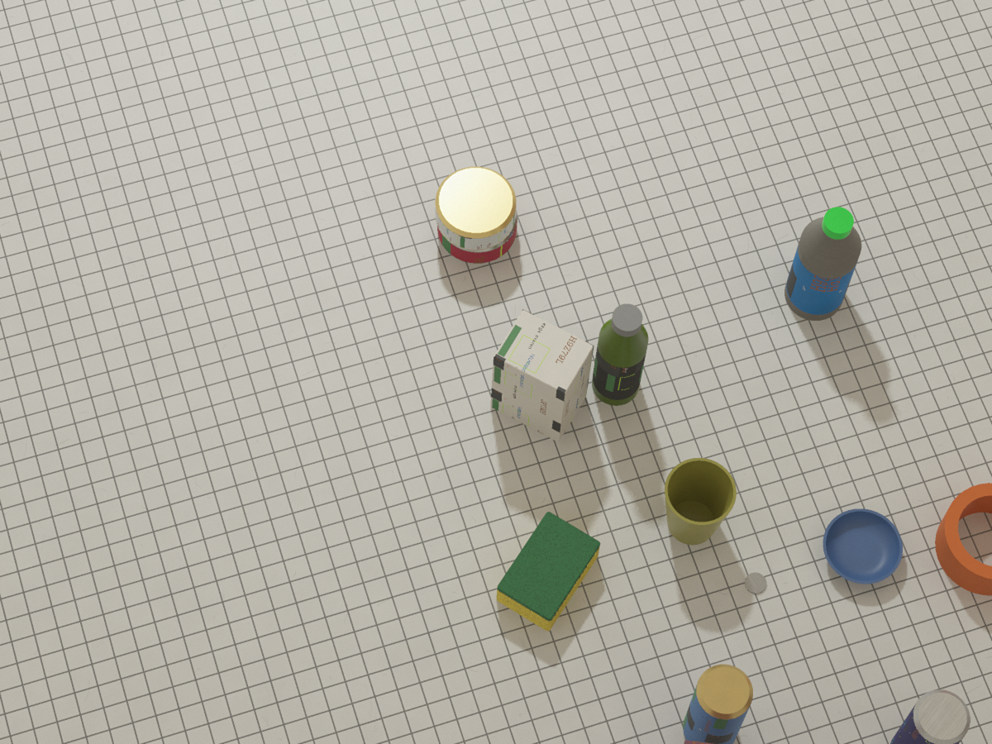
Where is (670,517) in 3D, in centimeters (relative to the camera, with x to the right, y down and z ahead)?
(17.3, 14.5, 233.9)

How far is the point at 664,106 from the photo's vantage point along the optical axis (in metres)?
2.59

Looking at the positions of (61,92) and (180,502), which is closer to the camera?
(180,502)

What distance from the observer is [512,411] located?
7.932 feet

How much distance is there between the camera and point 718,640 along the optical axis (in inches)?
92.17

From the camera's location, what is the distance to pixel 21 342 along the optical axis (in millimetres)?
2455

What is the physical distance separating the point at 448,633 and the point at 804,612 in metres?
0.36

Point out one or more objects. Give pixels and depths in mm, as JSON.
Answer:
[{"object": "bottle", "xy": [823, 265], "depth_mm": 2380}]

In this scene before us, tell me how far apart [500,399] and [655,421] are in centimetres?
16.4

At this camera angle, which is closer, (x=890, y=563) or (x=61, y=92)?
(x=890, y=563)

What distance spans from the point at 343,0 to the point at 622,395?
577mm

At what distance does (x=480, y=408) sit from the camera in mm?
2437

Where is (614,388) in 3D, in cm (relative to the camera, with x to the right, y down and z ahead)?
(12.1, 1.7, 240.4)

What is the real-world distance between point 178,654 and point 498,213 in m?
0.56

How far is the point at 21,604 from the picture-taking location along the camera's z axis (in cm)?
233.7

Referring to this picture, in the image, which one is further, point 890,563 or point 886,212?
point 886,212

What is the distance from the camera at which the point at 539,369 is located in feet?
7.61

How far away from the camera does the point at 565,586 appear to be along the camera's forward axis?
2.32 meters
